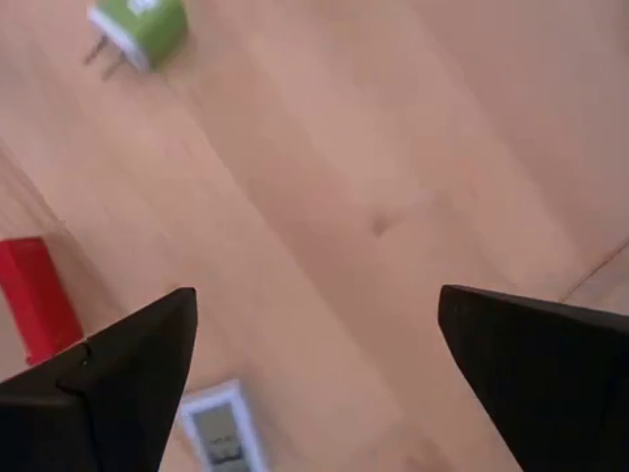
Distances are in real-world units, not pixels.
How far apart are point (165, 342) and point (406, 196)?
19.6 centimetres

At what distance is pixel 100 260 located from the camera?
9.13 inches

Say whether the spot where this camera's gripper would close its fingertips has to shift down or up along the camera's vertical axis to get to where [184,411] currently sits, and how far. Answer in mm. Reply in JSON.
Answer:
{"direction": "down", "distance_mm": 78}

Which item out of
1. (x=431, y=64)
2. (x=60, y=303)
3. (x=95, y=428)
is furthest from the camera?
(x=431, y=64)

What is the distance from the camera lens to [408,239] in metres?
0.256

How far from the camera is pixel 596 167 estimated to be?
10.64 inches

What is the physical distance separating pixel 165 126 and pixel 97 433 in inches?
8.01

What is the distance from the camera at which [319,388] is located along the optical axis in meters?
0.252

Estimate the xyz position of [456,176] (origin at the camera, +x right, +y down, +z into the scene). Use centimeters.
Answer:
(8.4, -3.5, 25.8)

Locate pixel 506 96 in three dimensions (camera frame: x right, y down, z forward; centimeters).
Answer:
(11.4, -8.3, 26.1)

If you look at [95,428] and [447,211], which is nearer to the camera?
[95,428]

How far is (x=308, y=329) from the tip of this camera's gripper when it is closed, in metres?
0.145

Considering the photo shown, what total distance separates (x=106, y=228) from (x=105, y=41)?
0.343 feet

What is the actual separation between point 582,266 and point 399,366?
0.129 m

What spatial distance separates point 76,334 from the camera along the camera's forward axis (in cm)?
22.5

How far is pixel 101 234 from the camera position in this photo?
0.232 m

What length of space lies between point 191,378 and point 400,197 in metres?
0.160

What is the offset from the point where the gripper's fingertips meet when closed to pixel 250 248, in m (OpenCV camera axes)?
(-0.039, -0.011, 0.134)

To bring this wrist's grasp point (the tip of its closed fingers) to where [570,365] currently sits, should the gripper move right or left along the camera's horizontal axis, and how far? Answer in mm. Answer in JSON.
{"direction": "right", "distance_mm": 37}

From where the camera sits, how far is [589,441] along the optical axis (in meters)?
0.066

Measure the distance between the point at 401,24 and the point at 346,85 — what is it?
0.160 feet

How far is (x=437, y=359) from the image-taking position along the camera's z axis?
0.857 feet

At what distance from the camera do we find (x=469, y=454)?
0.266 m

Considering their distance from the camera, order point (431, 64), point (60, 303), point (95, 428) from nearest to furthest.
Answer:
point (95, 428) < point (60, 303) < point (431, 64)

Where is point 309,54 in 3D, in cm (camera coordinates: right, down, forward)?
(-0.3, -10.4, 24.4)

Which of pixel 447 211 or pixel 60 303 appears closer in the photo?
pixel 60 303
